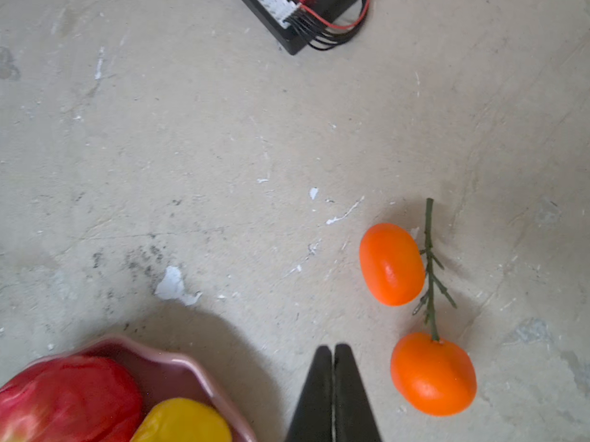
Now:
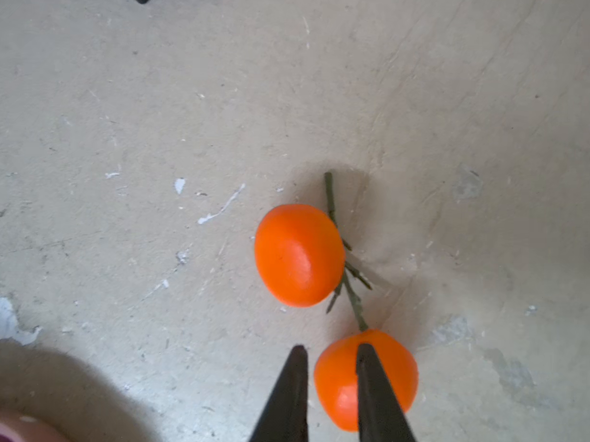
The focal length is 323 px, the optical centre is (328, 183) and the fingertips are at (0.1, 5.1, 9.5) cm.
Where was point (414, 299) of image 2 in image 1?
[501, 301]
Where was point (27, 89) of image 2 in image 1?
[204, 112]
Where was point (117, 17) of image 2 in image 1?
[273, 64]
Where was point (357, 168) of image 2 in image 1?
[455, 191]
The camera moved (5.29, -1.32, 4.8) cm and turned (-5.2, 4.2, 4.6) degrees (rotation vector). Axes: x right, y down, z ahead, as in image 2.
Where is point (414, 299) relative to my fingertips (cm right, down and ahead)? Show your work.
Match in image 1: (501, 301)
Lens distortion: small
Corrected for the turn = (501, 301) rotated by (5.2, -4.2, -4.6) degrees = (475, 253)
Parallax in x = 475 - 414 = 61 px
Pixels from centre = 475 - 328 = 147 px
Depth = (focal length · move right - pixels from centre · move ahead) / parallax = (323 · 5.29 - 147 · 4.8) / 61 = (1708.67 - 705.6) / 61 = 1003.07 / 61 = 16.4 cm
Right of the camera ≈ 4.4 cm
Down from the camera ≈ 5.5 cm
From the fingertips = (right, down, depth) - fingertips = (4.4, 5.5, 16.4) - (0.1, 5.1, 9.5) = (4.3, 0.4, 6.9) cm
Would closing now pinch that exact spot? no
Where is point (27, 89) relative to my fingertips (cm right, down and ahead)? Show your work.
Match in image 1: (204, 112)
Lens distortion: small
Corrected for the turn = (204, 112) rotated by (5.2, -4.2, -4.6) degrees = (166, 90)
Parallax in x = 166 - 27 = 139 px
Pixels from centre = 166 - 328 = -162 px
Depth = (focal length · move right - pixels from centre · move ahead) / parallax = (323 · 5.29 - (-162) · 4.8) / 139 = (1708.67 - (-777.6)) / 139 = 2486.27 / 139 = 17.9 cm
Right of the camera ≈ -16.7 cm
Down from the camera ≈ -4.9 cm
From the fingertips = (right, down, depth) - fingertips = (-16.7, -4.9, 17.9) - (0.1, 5.1, 9.5) = (-16.8, -10.0, 8.4) cm
Would closing now pinch that exact spot? no
